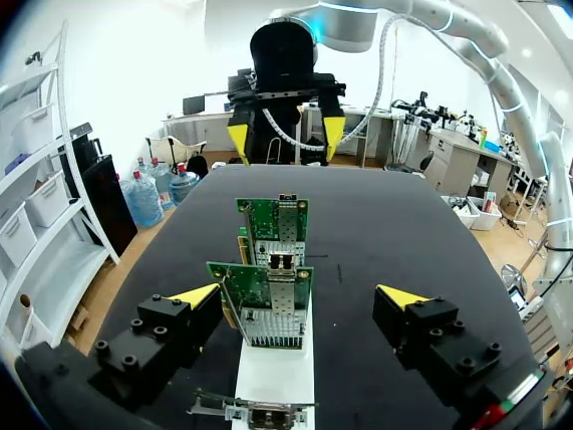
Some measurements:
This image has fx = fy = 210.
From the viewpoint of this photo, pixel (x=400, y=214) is 17 in away.
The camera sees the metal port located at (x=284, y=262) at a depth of 5 in.
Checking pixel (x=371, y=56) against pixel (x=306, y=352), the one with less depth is pixel (x=306, y=352).
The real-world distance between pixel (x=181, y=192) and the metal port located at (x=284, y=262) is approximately 62 in.
